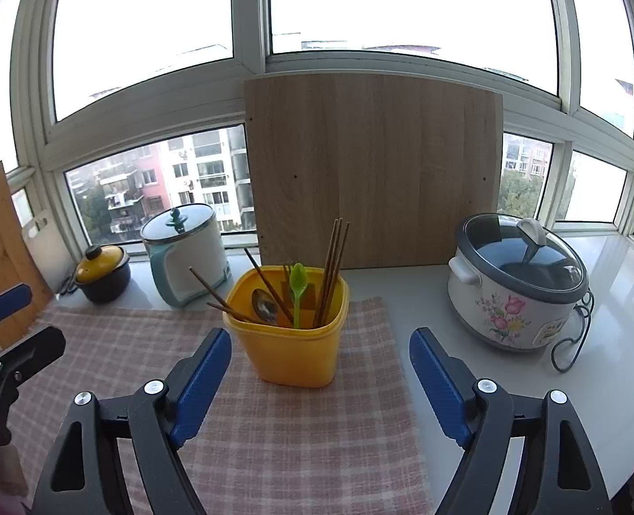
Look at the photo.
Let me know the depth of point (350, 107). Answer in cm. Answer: 45.8 centimeters from the camera.
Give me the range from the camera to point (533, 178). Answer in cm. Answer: The depth is 64.2 centimeters.
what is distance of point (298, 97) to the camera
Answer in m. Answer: I'd estimate 0.450 meters.
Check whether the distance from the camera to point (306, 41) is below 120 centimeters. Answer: Yes.
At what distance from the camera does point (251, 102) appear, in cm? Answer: I'd say 45.3 centimeters.
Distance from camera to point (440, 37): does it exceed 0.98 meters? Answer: No.
